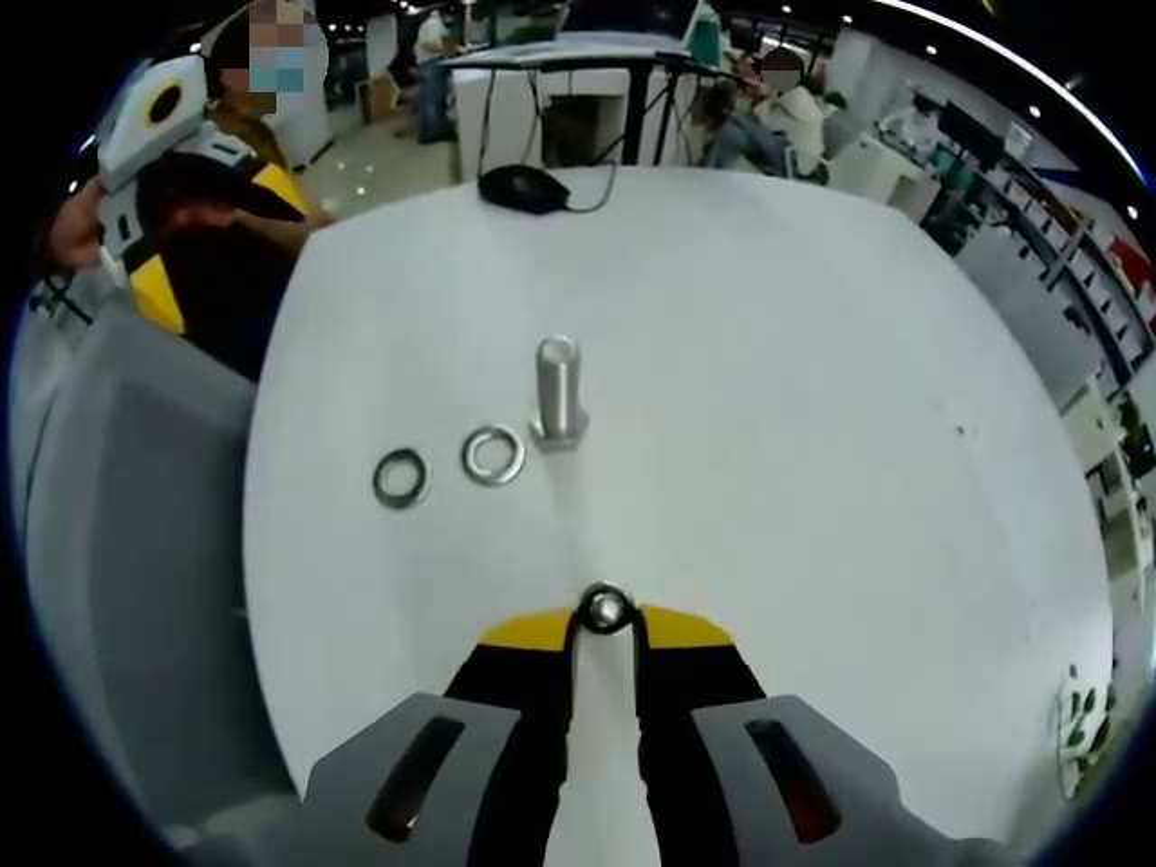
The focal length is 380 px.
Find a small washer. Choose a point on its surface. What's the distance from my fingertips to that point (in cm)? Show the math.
Where the fingertips would meet: at (603, 614), depth ≈ 12.5 cm
Small washer: at (499, 477), depth ≈ 19.9 cm
Ahead = object depth - fingertip depth = 19.9 - 12.5 = 7.4 cm
Right of the fingertips ≈ -5.3 cm
Down from the fingertips ≈ -4.2 cm
Straight-line distance = √(ahead² + right² + down²) = √(7.4² + (-5.3)² + (-4.2)²) = 10.0 cm
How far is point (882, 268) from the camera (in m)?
0.372
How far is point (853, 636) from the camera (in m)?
0.163
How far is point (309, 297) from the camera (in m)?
0.271
